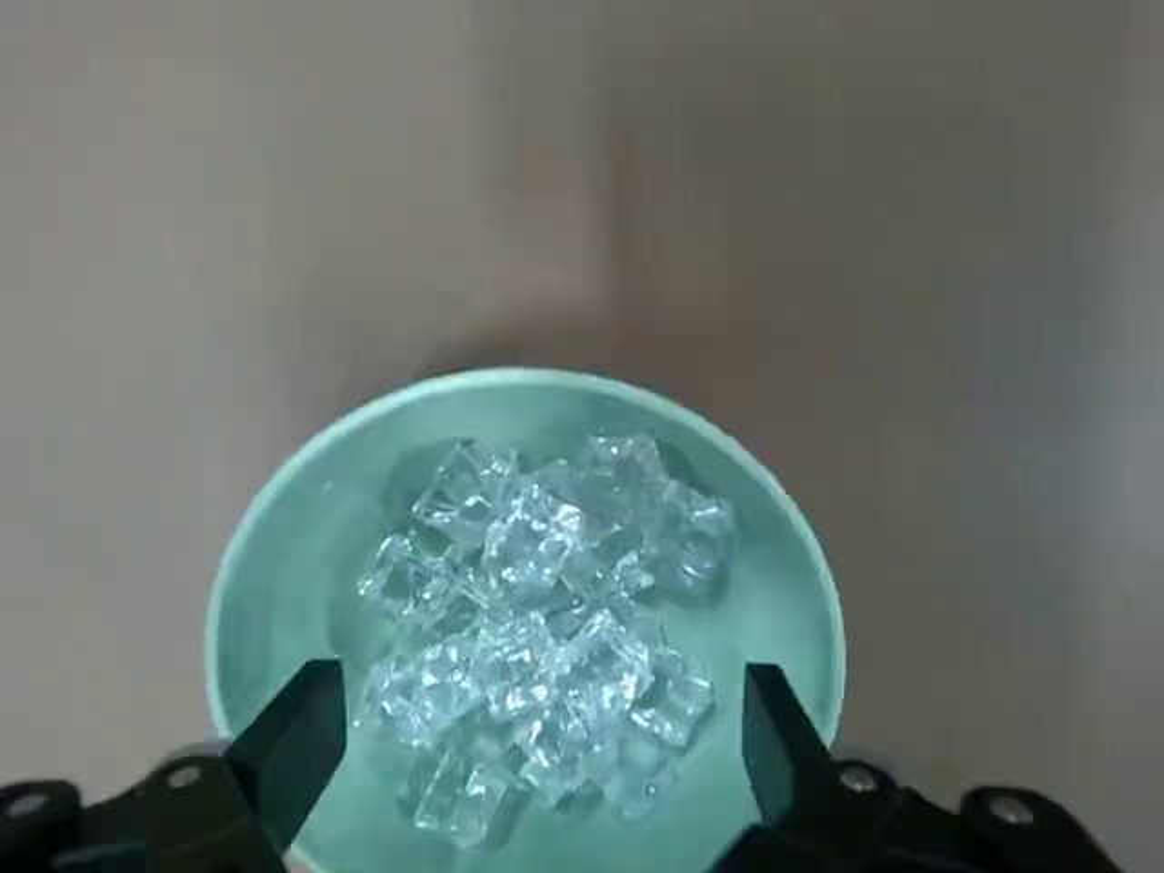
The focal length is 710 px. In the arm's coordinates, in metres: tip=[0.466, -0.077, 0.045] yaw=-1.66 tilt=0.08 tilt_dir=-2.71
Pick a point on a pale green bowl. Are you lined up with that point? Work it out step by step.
Pale green bowl: at (273, 548)
Spot straight below the gripper: (550, 626)
Offset right in the image ≈ -0.058 m
Offset up in the image ≈ 0.030 m
Image right, in the arm's axes = (cos(yaw), sin(yaw)) = (cos(-1.66), sin(-1.66)) = (-0.089, -0.996)
Image up, in the arm's axes = (-sin(yaw), cos(yaw)) = (0.996, -0.089)
Move = offset right × image right + offset up × image up = -0.058 × (-0.089, -0.996) + 0.030 × (0.996, -0.089) = (0.035, 0.055) m
New position = tip + move = (0.466, -0.077) + (0.035, 0.055) = (0.501, -0.022) m
Distance to move = √(0.035² + 0.055²) = 0.065 m
Lined up (within 0.02 m)? 0.065 ≥ 0.02, so no
